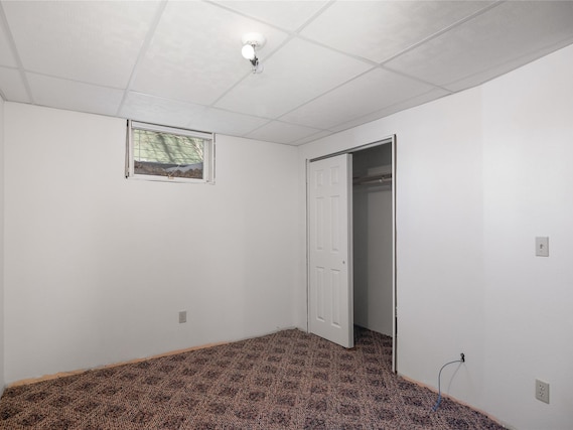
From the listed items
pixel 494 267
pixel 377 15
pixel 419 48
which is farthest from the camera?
pixel 494 267

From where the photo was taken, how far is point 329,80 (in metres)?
2.24

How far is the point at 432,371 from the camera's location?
265 centimetres

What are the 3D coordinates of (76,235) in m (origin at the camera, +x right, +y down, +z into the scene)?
(-1.85, 0.18, 2.87)

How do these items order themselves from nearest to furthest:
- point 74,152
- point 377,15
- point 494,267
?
1. point 377,15
2. point 494,267
3. point 74,152

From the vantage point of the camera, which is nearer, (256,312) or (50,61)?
(50,61)

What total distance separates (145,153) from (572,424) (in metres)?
3.75

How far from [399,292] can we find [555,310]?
1156mm

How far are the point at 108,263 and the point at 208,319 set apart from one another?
1.19 meters

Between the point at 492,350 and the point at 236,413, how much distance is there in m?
1.81

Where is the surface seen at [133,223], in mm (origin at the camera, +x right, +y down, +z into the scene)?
(-1467, 77, 3142)

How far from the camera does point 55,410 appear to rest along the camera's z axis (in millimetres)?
2306

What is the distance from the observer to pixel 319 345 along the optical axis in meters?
3.58

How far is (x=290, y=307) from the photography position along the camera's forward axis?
415 centimetres

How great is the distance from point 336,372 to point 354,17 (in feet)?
8.93

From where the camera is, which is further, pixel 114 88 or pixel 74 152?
pixel 74 152

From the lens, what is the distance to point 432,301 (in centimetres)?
266

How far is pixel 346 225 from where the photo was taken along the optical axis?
11.6 feet

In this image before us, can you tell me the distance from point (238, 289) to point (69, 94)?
2.44 m

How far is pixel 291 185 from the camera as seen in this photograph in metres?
4.18

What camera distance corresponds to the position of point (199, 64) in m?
2.02

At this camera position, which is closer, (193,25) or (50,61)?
(193,25)

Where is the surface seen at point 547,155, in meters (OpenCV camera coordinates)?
(1.54, -0.35, 1.97)
